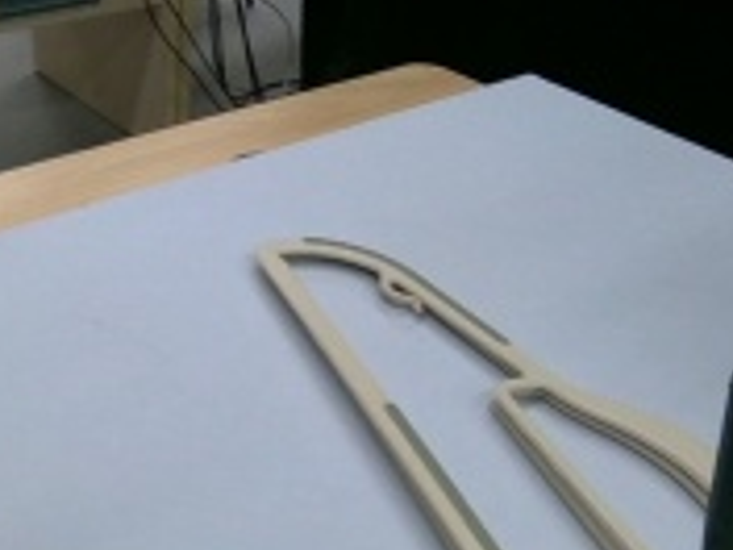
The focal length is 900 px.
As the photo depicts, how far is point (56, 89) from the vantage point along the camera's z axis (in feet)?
6.697

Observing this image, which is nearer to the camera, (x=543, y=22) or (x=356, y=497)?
(x=356, y=497)

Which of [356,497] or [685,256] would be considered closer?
[356,497]

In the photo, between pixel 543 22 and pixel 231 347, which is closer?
pixel 231 347

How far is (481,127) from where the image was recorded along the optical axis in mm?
641

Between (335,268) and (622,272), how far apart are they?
0.502ft

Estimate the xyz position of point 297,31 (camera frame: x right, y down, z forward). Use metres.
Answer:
(-0.162, -0.540, 2.070)

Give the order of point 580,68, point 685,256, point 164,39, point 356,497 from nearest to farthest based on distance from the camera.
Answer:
point 356,497 → point 685,256 → point 580,68 → point 164,39

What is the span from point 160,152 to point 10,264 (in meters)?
0.182

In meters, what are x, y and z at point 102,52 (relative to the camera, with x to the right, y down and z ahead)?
(-0.556, -0.466, 1.872)

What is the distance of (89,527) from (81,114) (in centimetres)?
178.5

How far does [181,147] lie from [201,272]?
0.579 ft

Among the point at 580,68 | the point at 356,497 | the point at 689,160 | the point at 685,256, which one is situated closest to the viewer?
the point at 356,497

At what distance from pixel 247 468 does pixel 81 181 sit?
0.907ft

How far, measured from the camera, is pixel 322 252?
46.3 centimetres

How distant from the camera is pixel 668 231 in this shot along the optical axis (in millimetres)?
547

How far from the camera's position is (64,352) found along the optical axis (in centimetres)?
37.5

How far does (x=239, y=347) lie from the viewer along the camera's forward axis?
396 millimetres

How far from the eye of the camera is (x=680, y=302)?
0.484m

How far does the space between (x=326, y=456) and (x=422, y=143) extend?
0.306 m

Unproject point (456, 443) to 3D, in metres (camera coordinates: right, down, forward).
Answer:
(0.035, 0.068, 0.366)

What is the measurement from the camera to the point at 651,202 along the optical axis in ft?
1.887

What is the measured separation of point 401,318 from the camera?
17.17 inches
